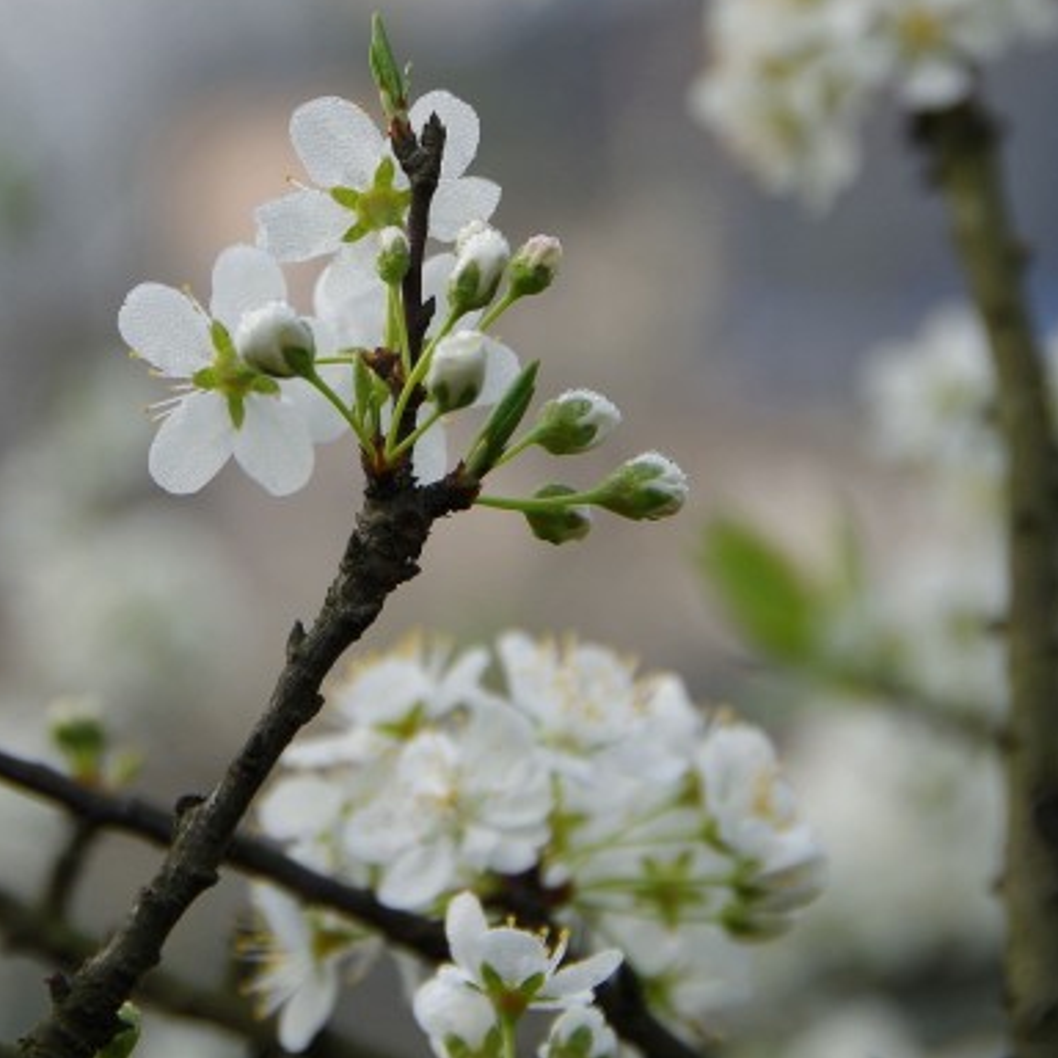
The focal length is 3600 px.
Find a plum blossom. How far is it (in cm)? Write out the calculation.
Location: (224, 381)
Endpoints: (183, 290), (268, 491)
Size in pixels = √((268 - 183)² + (491 - 290)²) = 218 px
Actual size ≈ 2.2 cm
Distance from the camera = focal length × actual size / size in pixels = 3600 × 2.2 / 218 = 36.3 cm
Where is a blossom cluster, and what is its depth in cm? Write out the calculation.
Location: (373, 329)
Endpoints: (141, 285), (681, 472)
Size in pixels = √((681 - 141)² + (472 - 285)²) = 571 px
Actual size ≈ 5.6 cm
Distance from the camera = focal length × actual size / size in pixels = 3600 × 5.6 / 571 = 35.3 cm
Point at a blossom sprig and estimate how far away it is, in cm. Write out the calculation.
Location: (533, 819)
Endpoints: (263, 825), (803, 819)
Size in pixels = √((803 - 263)² + (825 - 819)²) = 540 px
Actual size ≈ 6.2 cm
Distance from the camera = focal length × actual size / size in pixels = 3600 × 6.2 / 540 = 41.3 cm
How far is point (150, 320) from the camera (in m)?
0.359
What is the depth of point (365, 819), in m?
0.404
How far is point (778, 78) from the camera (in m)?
0.613
